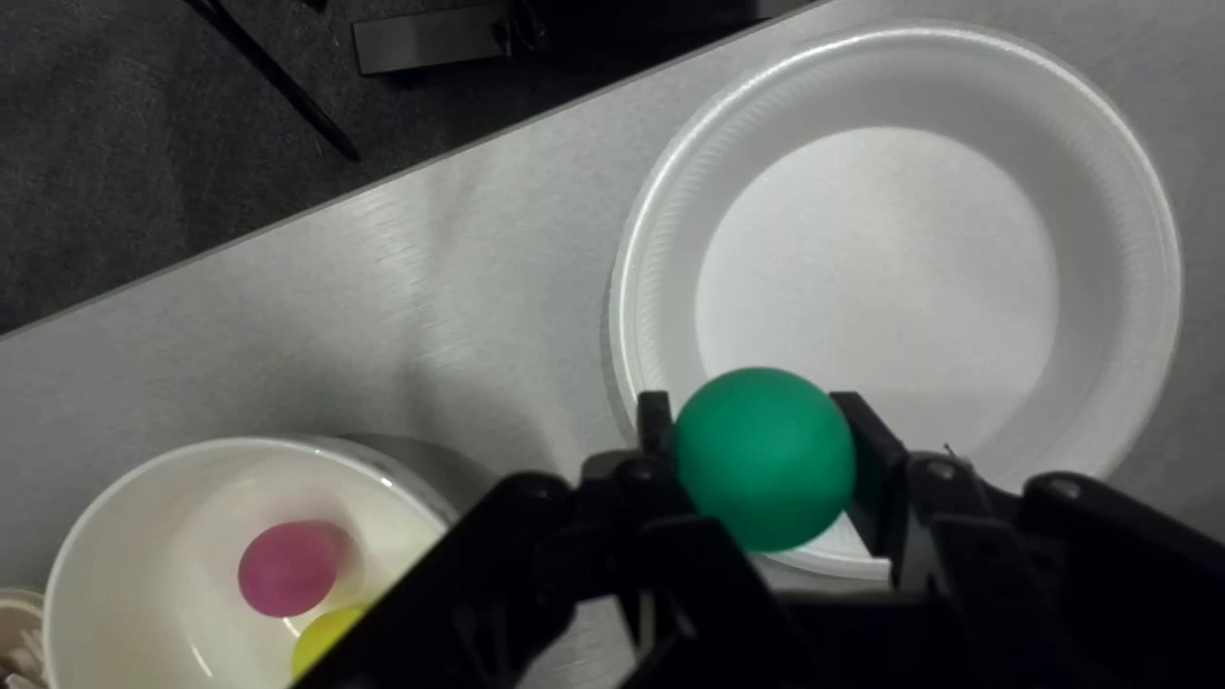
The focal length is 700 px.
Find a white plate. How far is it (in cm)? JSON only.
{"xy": [903, 237], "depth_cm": 29.9}
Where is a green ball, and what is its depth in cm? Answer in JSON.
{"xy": [763, 432], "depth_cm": 14.4}
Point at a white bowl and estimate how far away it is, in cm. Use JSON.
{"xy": [155, 628], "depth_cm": 30.5}
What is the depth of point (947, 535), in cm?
9.9
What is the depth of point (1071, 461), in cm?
29.5
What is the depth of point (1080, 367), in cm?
29.6
